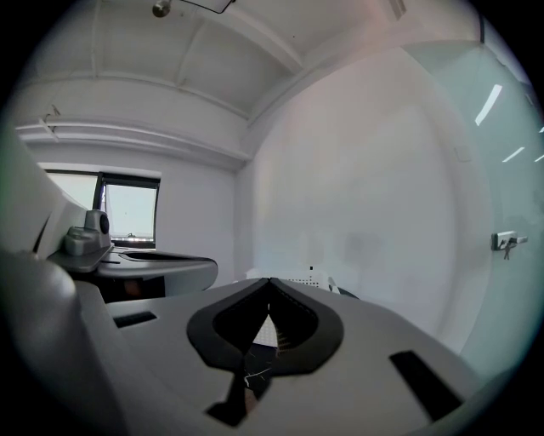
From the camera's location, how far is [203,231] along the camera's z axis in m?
1.627

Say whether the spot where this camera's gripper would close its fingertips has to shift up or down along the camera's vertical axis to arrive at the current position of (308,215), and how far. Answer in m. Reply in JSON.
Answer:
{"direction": "up", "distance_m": 0.064}

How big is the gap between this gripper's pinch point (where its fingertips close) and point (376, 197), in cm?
82.0

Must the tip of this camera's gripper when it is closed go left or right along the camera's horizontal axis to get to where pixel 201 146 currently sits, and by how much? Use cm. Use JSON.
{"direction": "left", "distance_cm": 82.4}

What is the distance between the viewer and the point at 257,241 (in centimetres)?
145.9

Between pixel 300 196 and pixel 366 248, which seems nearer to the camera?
pixel 366 248

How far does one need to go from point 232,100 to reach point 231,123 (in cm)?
47.8

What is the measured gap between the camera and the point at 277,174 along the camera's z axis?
1.248 metres

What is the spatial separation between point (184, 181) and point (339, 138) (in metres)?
1.793

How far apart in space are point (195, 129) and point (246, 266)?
2.078 metres

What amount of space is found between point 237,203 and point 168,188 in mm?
958

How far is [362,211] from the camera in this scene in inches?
26.89

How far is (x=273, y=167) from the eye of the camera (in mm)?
1300

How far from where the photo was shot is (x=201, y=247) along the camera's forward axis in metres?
1.594

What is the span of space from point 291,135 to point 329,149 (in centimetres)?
45.8

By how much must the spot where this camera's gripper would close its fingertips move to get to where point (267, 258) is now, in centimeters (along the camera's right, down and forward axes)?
(-4.1, 38.0, 120.9)

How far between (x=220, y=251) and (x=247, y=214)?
0.707m

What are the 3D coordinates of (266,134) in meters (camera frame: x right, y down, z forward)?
(-0.067, -1.008, 1.417)

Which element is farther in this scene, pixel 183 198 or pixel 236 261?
pixel 236 261

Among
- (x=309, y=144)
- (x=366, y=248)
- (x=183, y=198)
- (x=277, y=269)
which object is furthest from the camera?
(x=183, y=198)

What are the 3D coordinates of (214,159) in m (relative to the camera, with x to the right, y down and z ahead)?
(-0.763, -0.768, 1.547)

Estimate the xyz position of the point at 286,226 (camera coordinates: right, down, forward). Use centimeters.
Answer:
(13.3, 8.6, 113.6)

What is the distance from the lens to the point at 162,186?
51.10 inches

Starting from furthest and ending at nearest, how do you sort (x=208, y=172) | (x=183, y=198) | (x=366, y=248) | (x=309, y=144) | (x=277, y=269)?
(x=208, y=172)
(x=183, y=198)
(x=277, y=269)
(x=309, y=144)
(x=366, y=248)

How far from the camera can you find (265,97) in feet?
5.492

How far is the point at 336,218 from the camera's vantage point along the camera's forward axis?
0.809 metres

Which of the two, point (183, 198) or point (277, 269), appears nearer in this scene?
point (277, 269)
